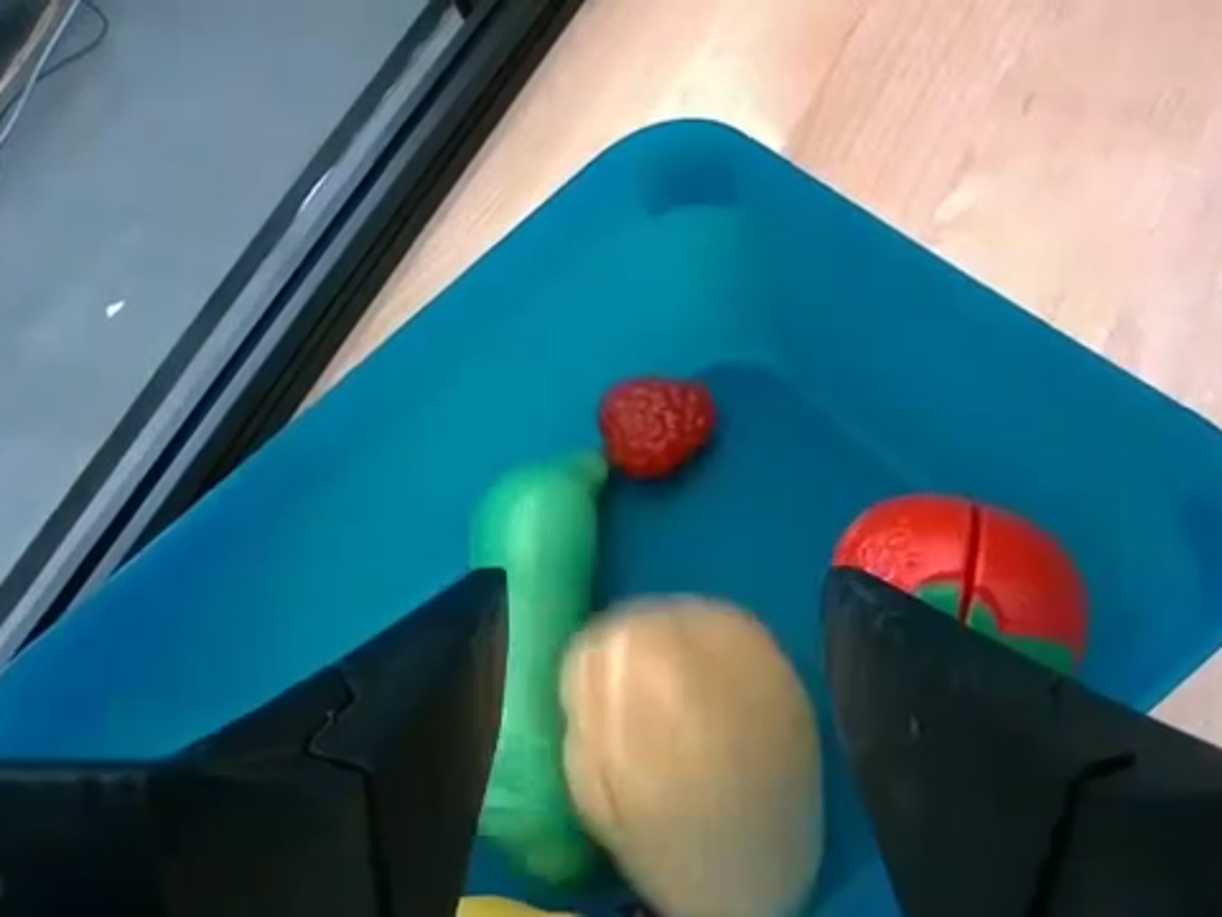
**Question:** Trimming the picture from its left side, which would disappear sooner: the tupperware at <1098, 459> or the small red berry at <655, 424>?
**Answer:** the small red berry

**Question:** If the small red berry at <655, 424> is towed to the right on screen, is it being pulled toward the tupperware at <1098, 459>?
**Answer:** yes

